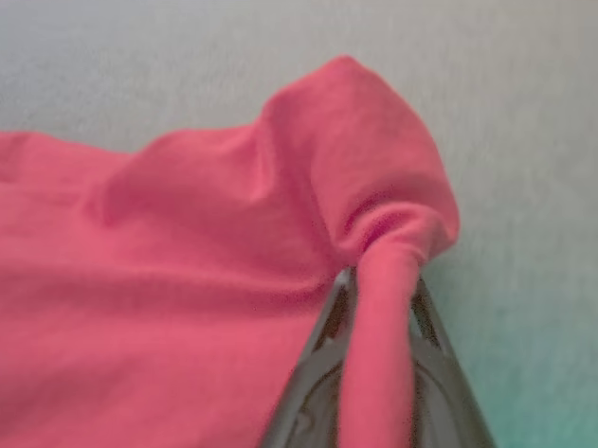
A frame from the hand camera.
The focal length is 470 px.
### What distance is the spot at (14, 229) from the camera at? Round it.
That's 14 cm.

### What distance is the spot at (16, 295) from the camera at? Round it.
That's 12 cm.

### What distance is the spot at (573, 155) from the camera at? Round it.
That's 15 cm.

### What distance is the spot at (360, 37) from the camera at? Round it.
That's 24 cm.

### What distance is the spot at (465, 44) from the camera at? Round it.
That's 22 cm.

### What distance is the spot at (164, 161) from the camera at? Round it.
That's 13 cm.

